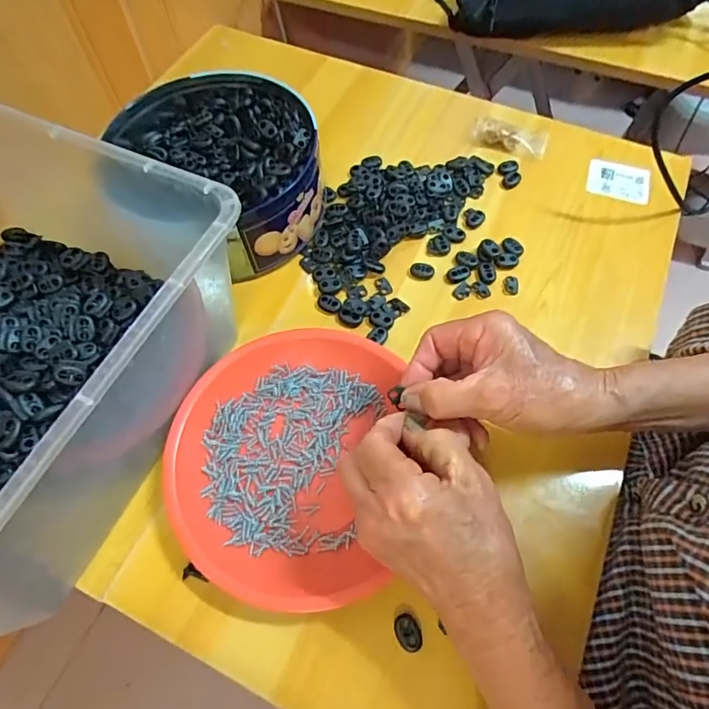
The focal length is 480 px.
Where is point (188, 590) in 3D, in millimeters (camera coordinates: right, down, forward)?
(-112, 159, 326)

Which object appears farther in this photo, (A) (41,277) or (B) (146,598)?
(A) (41,277)

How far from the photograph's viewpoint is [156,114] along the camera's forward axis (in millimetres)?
490

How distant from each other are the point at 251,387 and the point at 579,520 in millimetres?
264

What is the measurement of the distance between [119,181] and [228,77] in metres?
0.203

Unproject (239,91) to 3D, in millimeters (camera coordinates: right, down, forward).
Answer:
(-111, -254, 466)

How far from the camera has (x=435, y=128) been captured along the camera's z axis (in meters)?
0.530

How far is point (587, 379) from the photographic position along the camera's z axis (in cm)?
28.6

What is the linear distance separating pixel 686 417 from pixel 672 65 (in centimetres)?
53.3

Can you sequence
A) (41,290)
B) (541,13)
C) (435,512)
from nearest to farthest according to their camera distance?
(435,512)
(41,290)
(541,13)

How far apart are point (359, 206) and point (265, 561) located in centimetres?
32.0

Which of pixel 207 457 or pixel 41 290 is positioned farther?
pixel 41 290

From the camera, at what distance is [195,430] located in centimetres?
35.9

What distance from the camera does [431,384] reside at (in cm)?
30.5

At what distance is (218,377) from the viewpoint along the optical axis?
1.215 ft

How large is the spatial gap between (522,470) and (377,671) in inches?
6.73

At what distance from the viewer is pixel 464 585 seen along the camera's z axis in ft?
0.791

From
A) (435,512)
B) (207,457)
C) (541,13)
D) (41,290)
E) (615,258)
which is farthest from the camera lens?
(541,13)

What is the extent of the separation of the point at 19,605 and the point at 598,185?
23.46 inches

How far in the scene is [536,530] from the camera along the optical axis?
35.4 cm

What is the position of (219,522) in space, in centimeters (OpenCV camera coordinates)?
(-9.3, 11.6, 33.3)

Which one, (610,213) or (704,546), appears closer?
(704,546)

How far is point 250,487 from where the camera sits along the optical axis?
13.79 inches
